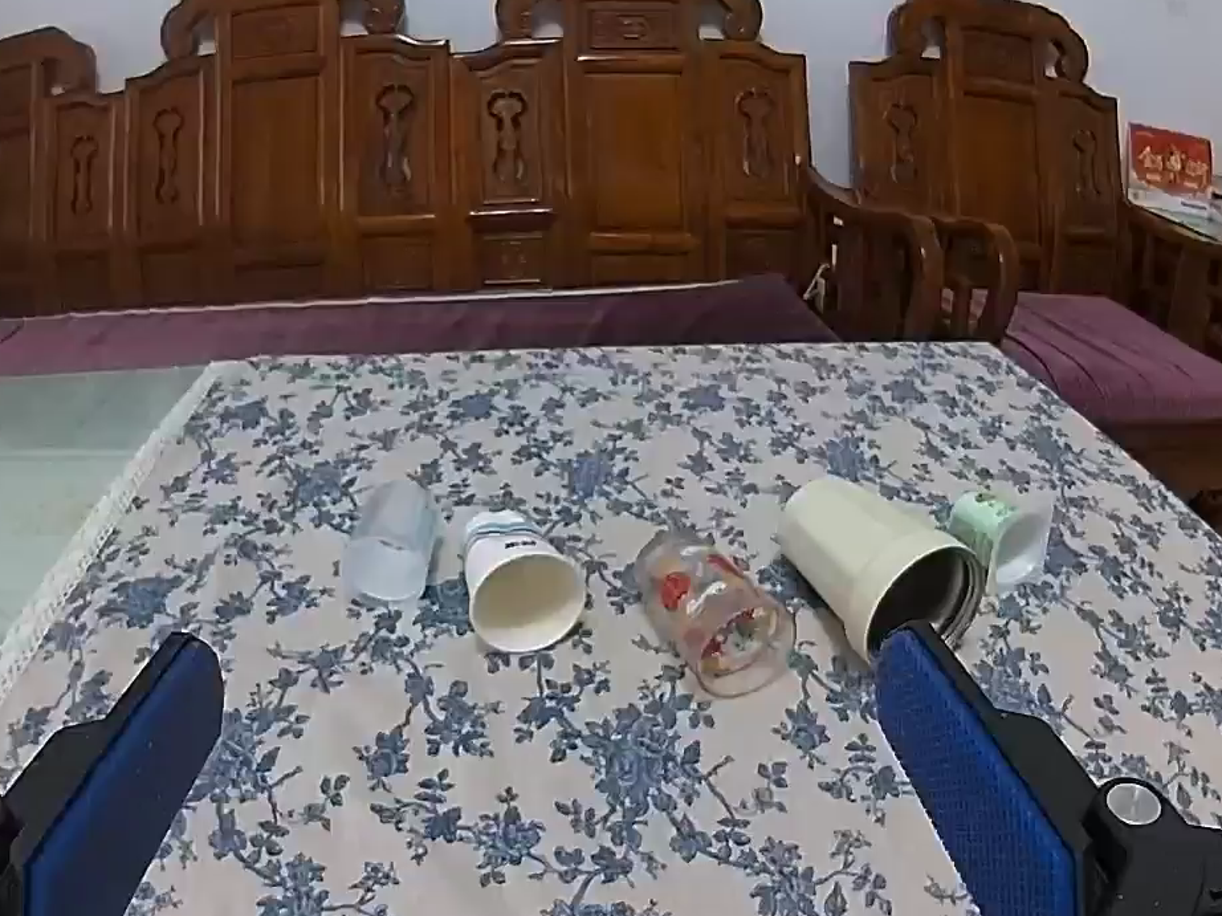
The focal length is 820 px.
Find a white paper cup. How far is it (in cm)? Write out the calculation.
Pixel: (520, 582)
Endpoints: (464, 582), (585, 582)
Size in the image = 585 - 464 = 121 px
Actual size ≈ 7.5 cm
Distance from the camera = focal length · actual size / size in the image = 820 · 7.5 / 121 = 50.8 cm
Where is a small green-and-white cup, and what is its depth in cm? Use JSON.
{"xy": [1005, 536], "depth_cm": 51.7}
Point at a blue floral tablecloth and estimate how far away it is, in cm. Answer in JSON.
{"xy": [553, 830], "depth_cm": 36.6}
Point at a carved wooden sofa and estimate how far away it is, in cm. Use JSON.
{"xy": [419, 166], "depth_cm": 152.8}
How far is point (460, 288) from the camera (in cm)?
157.1
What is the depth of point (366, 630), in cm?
51.0
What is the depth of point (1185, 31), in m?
1.400
